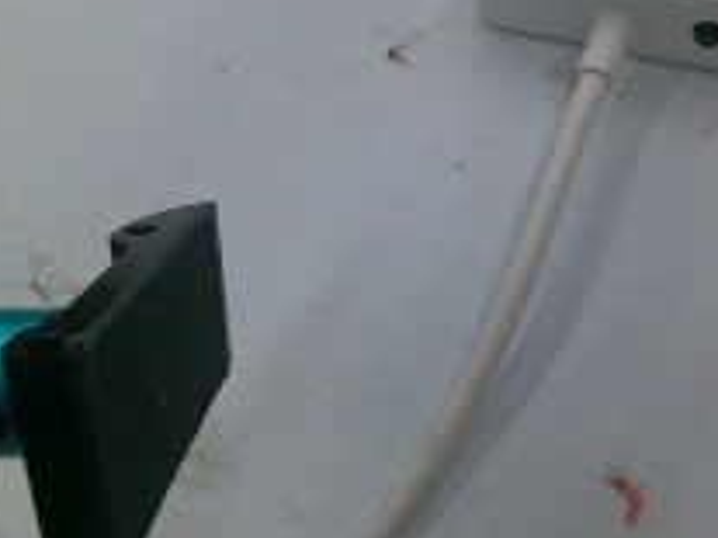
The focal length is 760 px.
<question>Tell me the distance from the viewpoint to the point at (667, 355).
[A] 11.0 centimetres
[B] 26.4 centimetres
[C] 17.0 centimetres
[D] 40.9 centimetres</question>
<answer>C</answer>
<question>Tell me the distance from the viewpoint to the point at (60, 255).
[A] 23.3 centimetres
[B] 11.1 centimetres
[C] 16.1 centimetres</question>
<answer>A</answer>
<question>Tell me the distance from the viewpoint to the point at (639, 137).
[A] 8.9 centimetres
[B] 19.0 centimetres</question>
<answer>B</answer>
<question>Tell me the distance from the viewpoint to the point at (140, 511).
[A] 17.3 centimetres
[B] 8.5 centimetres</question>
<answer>B</answer>
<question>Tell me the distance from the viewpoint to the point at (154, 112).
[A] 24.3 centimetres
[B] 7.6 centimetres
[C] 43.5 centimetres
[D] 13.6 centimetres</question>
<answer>A</answer>
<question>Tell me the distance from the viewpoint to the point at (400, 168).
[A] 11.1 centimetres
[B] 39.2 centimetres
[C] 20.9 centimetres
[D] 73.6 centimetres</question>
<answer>C</answer>
